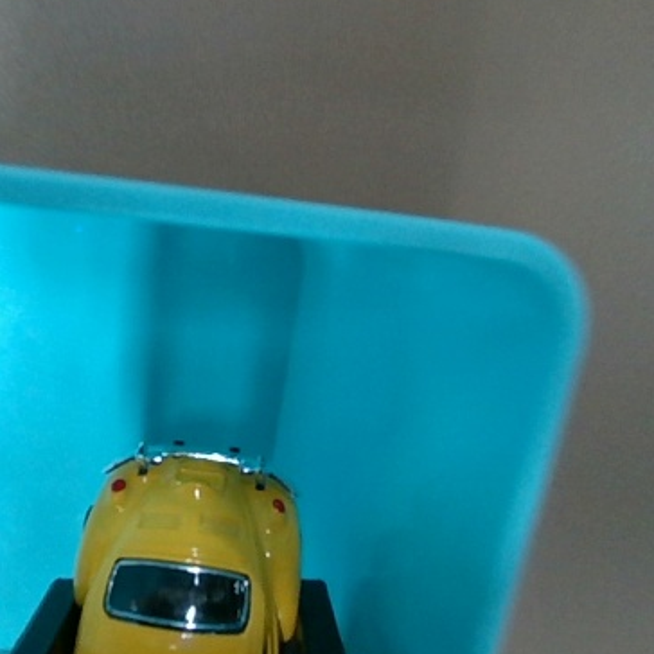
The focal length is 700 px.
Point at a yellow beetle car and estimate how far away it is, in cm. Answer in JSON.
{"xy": [182, 617], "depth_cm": 11.8}
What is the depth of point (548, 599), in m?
0.23
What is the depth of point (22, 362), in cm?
17.3
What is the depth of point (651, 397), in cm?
21.4
